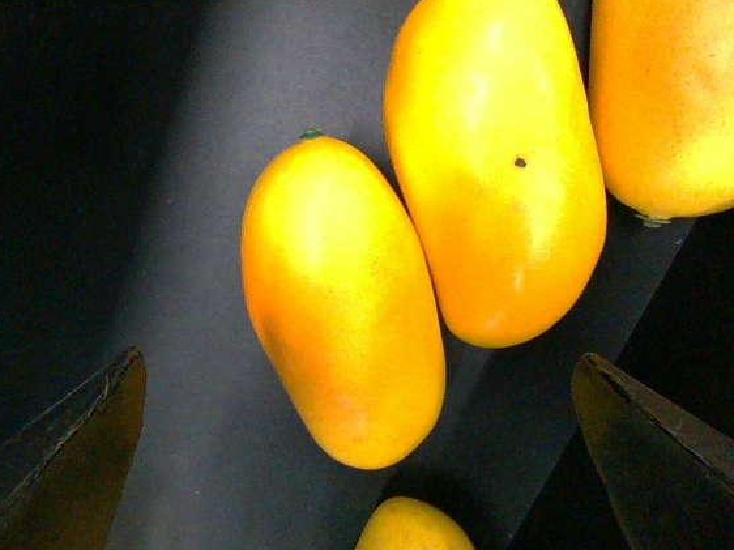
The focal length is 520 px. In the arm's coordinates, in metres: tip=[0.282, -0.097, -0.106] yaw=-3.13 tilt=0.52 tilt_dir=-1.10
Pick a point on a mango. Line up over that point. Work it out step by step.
Mango: at (342, 298)
Spot straight below the gripper: (386, 324)
Gap right in the picture: about -0.012 m
Gap up in the picture: about 0.007 m
Picture right, in the arm's axes = (cos(yaw), sin(yaw)) = (cos(-3.13), sin(-3.13)) = (-1.000, -0.012)
Picture up, in the arm's axes = (-sin(yaw), cos(yaw)) = (0.012, -1.000)
Move = gap right * picture right + gap up * picture up = -0.012 * (-1.000, -0.012) + 0.007 * (0.012, -1.000) = (0.012, -0.007) m
Target = tip + move = (0.282, -0.097) + (0.012, -0.007) = (0.294, -0.104) m
Distance to move = sqrt(0.012^2 + (-0.007)^2) = 0.014 m
Lined up to begin with (within 0.02 m)? 0.014 < 0.02, so yes
